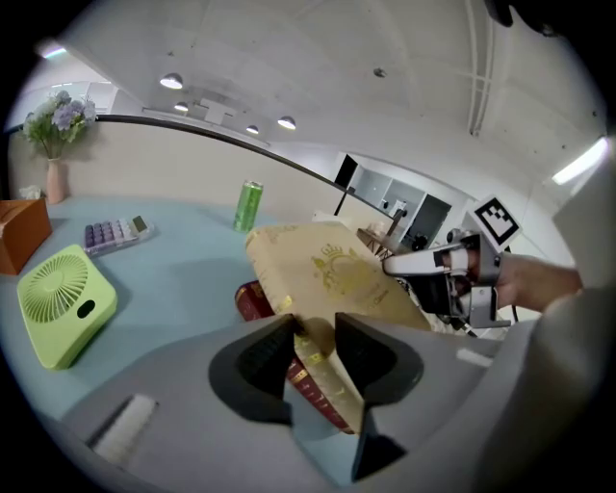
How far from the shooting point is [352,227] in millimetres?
1406

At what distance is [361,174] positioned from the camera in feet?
16.244

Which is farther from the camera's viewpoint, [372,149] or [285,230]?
[372,149]

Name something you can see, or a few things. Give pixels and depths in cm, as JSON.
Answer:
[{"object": "slim green can", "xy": [247, 207], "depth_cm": 37.5}, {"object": "dark red book", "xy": [252, 299], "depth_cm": 17.2}]

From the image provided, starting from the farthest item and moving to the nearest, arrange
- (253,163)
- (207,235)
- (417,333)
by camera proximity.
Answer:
(253,163) > (207,235) > (417,333)

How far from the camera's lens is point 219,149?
41.5cm

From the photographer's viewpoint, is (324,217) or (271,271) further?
(324,217)

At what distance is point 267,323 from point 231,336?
0.087ft

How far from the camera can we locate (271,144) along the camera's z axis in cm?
583.1

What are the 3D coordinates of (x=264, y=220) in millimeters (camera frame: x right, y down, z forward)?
(-188, -96, 574)

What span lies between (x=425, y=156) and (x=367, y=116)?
5.677 ft

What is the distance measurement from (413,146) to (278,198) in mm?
3358

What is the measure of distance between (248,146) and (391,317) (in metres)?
0.667

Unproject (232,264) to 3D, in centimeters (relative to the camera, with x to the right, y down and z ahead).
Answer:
(-16.2, 4.4, 27.8)

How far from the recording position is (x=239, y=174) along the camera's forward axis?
51.4cm

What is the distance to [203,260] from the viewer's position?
0.809 feet

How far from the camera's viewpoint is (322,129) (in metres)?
3.632

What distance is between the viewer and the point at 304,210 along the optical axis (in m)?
0.858
